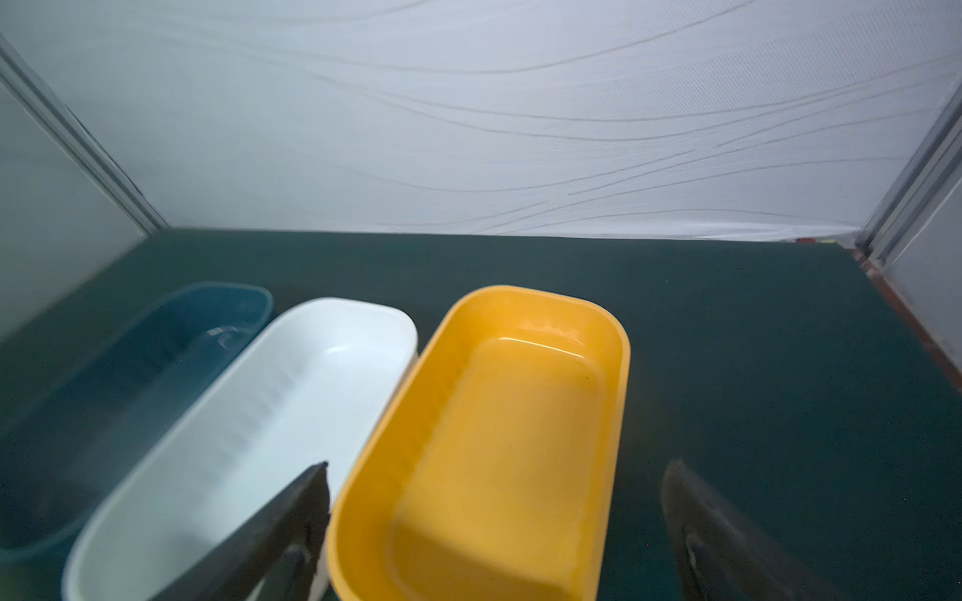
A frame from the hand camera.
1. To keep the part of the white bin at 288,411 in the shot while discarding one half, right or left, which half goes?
Right
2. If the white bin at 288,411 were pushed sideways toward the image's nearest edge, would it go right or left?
Left
